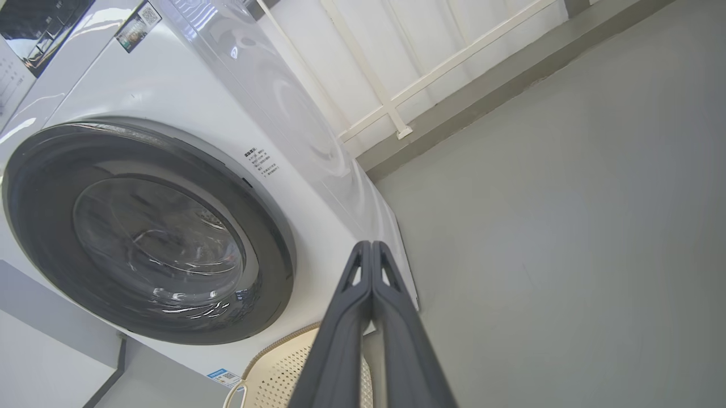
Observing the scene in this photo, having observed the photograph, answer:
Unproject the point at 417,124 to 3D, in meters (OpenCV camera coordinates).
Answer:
(0.248, -0.368, 1.271)

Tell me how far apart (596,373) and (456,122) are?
966mm

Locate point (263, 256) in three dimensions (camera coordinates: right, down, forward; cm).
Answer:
(-16.3, 8.5, 45.2)

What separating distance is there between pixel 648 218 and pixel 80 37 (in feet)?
2.944

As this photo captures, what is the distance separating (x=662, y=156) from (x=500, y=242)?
360mm

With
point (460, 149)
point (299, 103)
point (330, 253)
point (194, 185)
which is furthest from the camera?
point (460, 149)

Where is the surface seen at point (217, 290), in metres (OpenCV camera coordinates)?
(-0.289, 0.171, 0.545)

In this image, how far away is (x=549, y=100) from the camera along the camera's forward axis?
935 millimetres

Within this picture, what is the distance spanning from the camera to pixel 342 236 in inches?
18.95

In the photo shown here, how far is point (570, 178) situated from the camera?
64.0cm

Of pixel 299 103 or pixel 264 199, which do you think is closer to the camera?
pixel 264 199

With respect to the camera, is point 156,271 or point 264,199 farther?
point 156,271

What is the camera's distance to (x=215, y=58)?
37.2cm

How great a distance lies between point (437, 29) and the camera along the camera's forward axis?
3.635 feet

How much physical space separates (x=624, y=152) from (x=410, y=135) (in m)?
0.737

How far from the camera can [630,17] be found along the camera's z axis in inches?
37.63

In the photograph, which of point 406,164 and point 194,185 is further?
point 406,164

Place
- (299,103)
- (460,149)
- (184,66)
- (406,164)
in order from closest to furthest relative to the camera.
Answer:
(184,66) → (299,103) → (460,149) → (406,164)

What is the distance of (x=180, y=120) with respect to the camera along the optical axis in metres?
0.375

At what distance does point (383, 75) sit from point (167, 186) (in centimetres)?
101.5

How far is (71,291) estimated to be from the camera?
0.473m

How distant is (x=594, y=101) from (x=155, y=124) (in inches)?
42.07

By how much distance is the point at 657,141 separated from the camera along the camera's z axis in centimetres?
56.7
